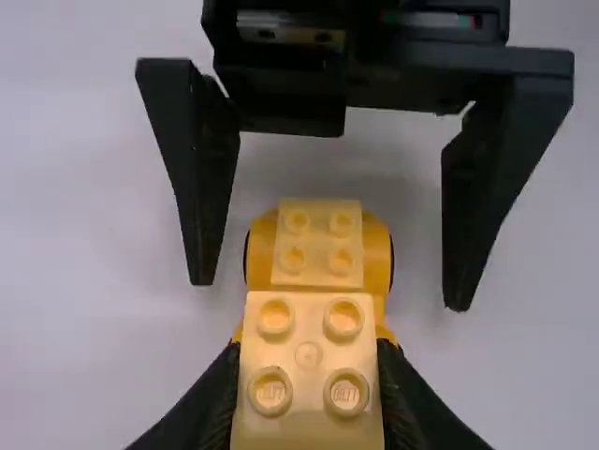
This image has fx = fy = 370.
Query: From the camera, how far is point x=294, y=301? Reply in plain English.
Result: Point x=294, y=301 has a depth from the camera of 8.9 cm.
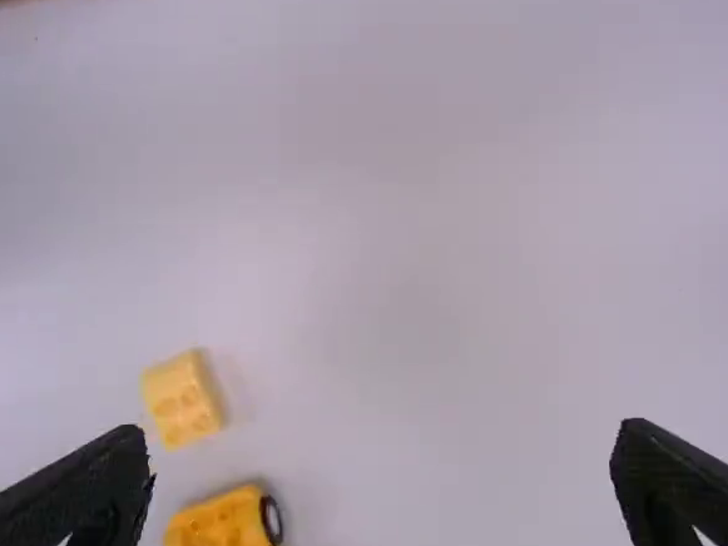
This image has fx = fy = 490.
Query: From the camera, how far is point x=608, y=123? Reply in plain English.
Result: Point x=608, y=123 has a depth from the camera of 29.7 cm.
